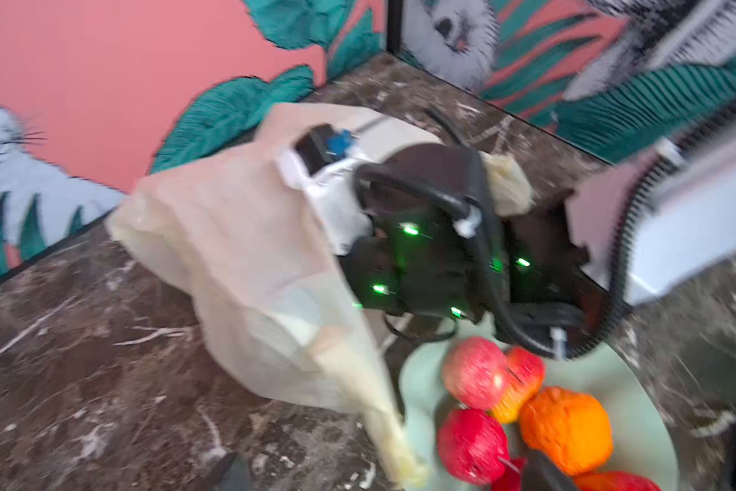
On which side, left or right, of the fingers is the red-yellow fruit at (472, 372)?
right
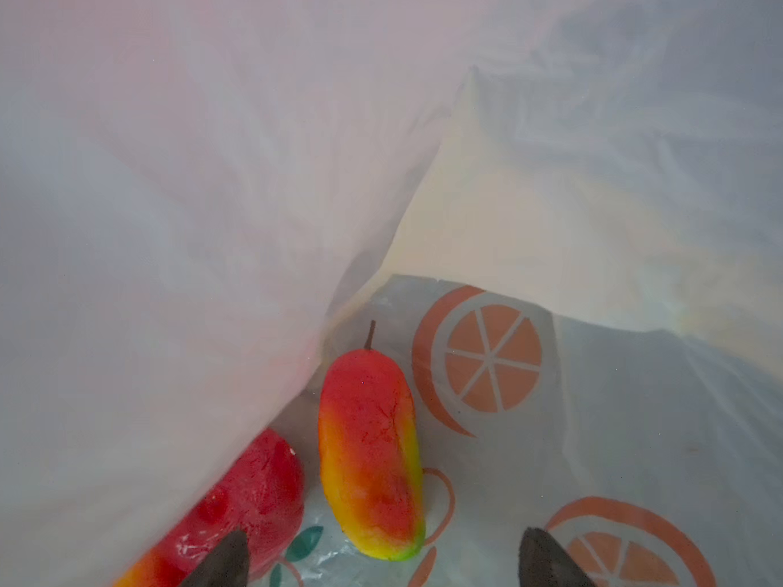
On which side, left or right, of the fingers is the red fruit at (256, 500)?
left
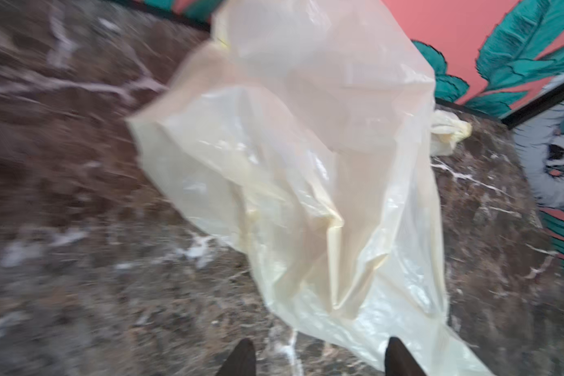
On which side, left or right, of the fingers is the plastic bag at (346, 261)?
right
